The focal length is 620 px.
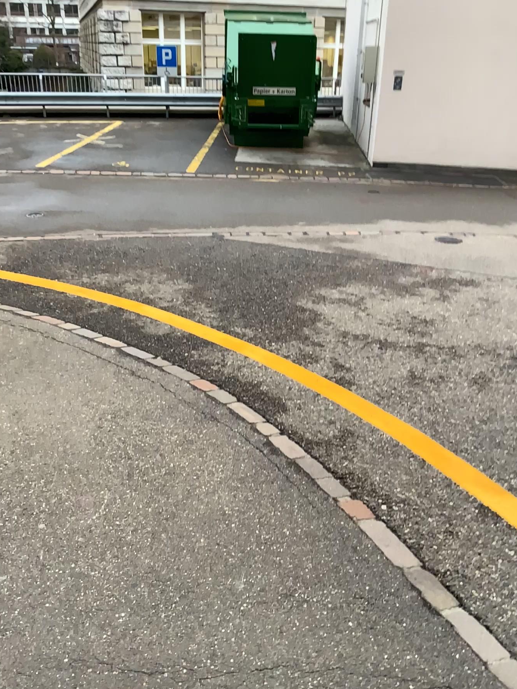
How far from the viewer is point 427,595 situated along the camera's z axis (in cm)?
211

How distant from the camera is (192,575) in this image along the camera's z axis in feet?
7.09

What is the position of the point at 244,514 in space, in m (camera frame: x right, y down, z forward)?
(-0.06, 0.67, 2.46)

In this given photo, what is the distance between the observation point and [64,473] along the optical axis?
267 centimetres

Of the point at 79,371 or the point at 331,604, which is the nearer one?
the point at 331,604

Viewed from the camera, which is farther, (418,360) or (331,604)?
(418,360)

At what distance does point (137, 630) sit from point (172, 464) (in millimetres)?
889

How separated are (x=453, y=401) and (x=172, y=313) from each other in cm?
209

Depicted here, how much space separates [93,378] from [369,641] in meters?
2.14

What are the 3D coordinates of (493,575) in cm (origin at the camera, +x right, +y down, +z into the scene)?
(84, 82, 222)

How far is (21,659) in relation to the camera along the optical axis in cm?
184

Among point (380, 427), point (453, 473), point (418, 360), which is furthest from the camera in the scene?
point (418, 360)

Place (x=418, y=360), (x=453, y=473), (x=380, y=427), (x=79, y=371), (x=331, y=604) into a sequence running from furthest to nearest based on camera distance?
(x=418, y=360)
(x=79, y=371)
(x=380, y=427)
(x=453, y=473)
(x=331, y=604)

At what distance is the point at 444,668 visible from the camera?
1.85m

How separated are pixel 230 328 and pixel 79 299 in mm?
1216

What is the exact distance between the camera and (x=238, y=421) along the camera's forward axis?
312 cm

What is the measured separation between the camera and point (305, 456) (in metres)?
2.86

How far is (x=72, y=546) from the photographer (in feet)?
7.45

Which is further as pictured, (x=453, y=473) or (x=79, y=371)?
(x=79, y=371)

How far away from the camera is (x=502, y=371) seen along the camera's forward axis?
12.3 ft

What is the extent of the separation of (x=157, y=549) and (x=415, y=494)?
3.66ft

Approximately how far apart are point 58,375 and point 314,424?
1475mm

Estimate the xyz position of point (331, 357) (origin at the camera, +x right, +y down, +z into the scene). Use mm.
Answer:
(461, 83, 3905)
